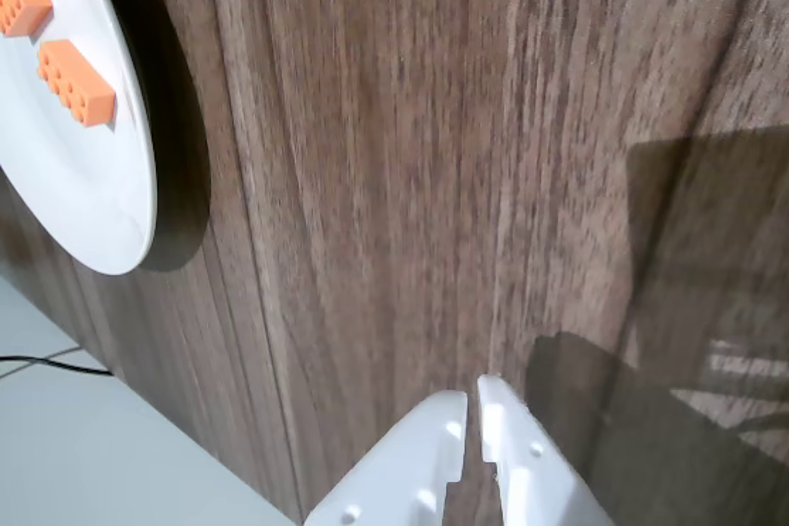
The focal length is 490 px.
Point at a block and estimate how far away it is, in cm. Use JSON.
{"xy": [78, 82], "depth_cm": 20.5}
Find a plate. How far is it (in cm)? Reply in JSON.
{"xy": [99, 227], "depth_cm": 25.0}
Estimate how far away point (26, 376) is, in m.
0.471
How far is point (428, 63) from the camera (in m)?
0.123
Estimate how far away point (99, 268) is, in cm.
25.1
